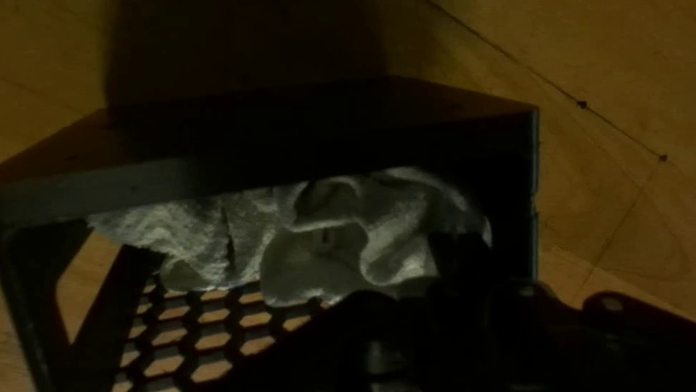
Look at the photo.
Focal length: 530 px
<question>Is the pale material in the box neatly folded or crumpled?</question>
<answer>It is crumpled and bunched up.</answer>
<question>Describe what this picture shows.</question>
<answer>A dim view of a dark open-sided box with a honeycomb-patterned panel on a light brown surface, holding something pale, with part of a dark gripper at the lower right.</answer>
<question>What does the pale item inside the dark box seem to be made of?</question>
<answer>It seems to be made of soft fabric.</answer>
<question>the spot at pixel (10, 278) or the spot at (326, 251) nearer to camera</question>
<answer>the spot at pixel (10, 278)</answer>
